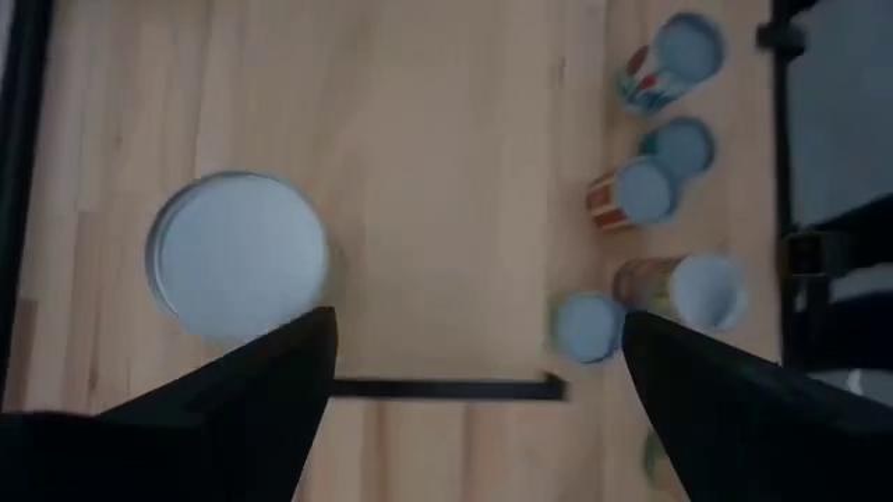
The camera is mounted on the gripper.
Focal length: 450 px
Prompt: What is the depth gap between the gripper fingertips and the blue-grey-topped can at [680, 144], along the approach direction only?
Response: Approx. 0.363 meters.

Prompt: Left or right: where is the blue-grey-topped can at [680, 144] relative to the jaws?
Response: Right, as far as I can tell.

